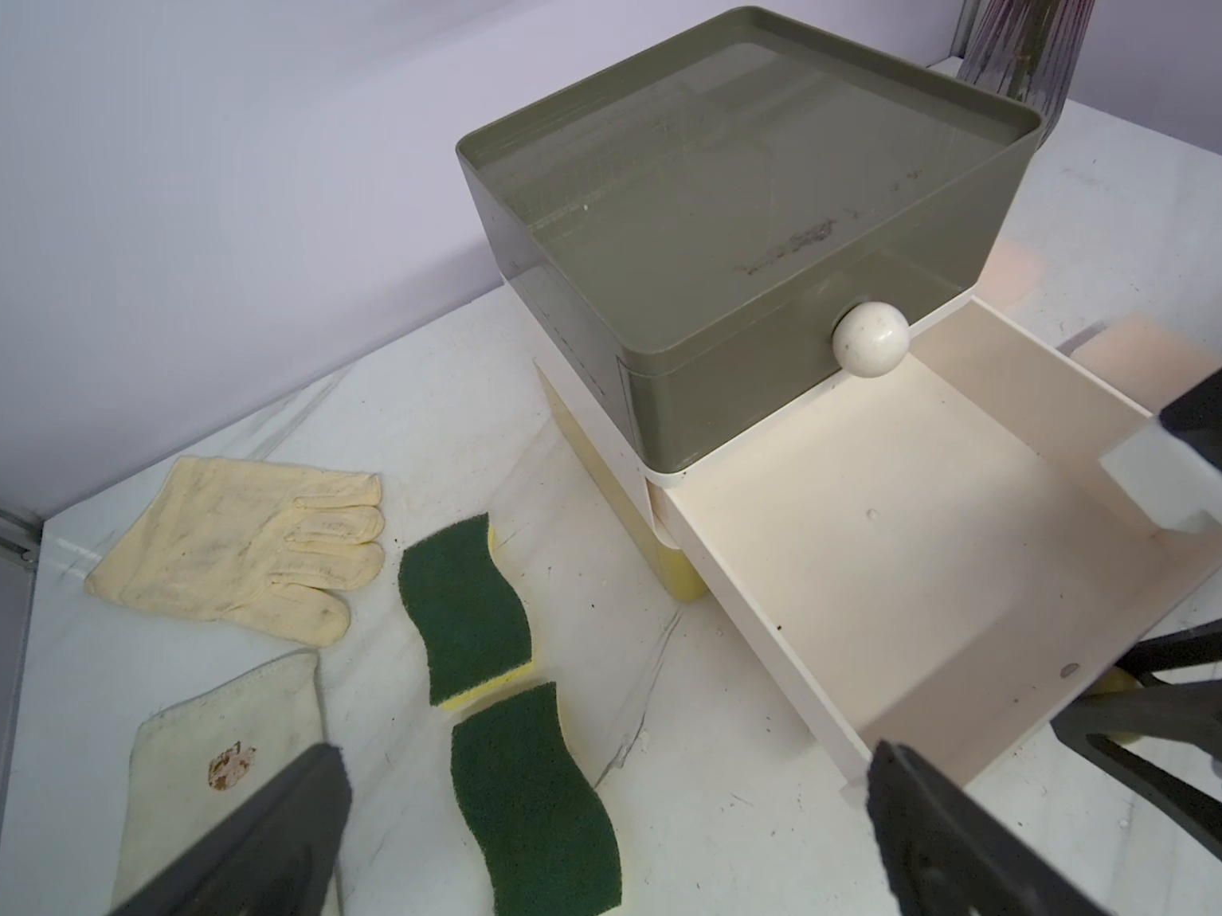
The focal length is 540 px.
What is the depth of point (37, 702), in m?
0.41
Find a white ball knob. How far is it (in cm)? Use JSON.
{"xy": [870, 338], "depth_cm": 21.5}
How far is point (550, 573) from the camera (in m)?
0.39
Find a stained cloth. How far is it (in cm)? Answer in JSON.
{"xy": [218, 793], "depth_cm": 34.1}
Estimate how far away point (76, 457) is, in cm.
51.6
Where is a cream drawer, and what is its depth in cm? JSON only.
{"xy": [773, 636], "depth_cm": 21.2}
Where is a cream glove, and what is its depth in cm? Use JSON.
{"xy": [235, 546], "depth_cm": 44.0}
